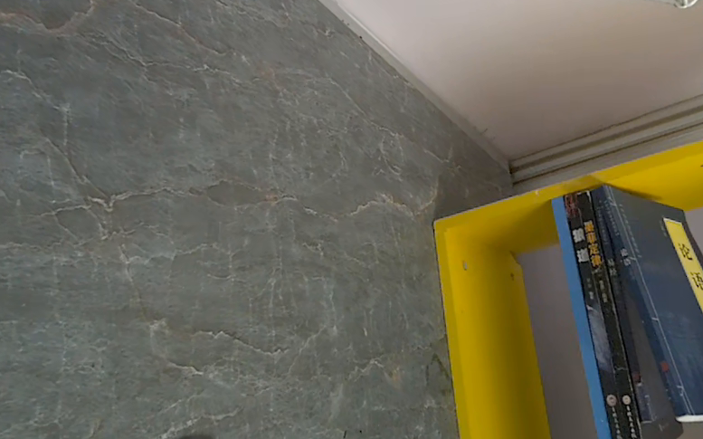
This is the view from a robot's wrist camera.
- I wonder if the surface at (243, 292) is further away from the camera than the surface at (553, 318).
- No
- I wonder if the surface at (196, 231) is further away from the camera than the surface at (11, 186).
- Yes
- I wonder if the surface at (35, 270) is further away from the camera than the surface at (233, 38).
- No
- i need the depth for the surface at (599, 296)
- Roughly 52.2 cm from the viewpoint.
- Estimate the distance that separates the surface at (553, 318) and the surface at (11, 186).
- My estimate is 64.8 cm.
- If you measured straight from the surface at (196, 231) to the surface at (243, 292) with a ruler, what would you get?
- Looks like 5.0 cm.
- Give an estimate of the distance between the surface at (35, 270) and the surface at (599, 296).
- It's about 41.8 cm.
